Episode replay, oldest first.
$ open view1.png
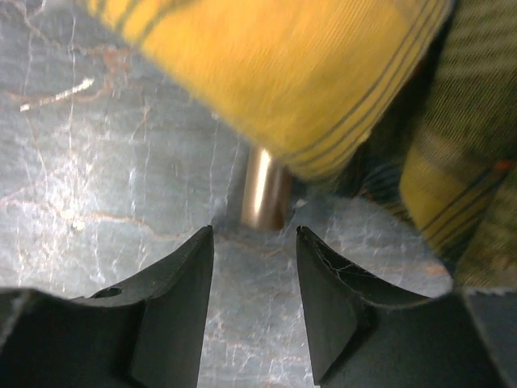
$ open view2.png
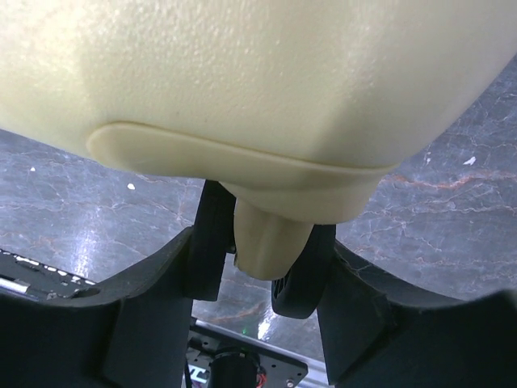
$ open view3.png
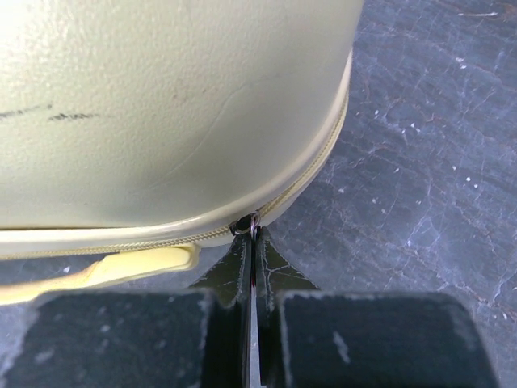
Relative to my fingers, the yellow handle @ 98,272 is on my left.
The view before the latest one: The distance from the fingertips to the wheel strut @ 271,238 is 50 mm.
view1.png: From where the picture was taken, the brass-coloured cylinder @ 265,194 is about 131 mm away.
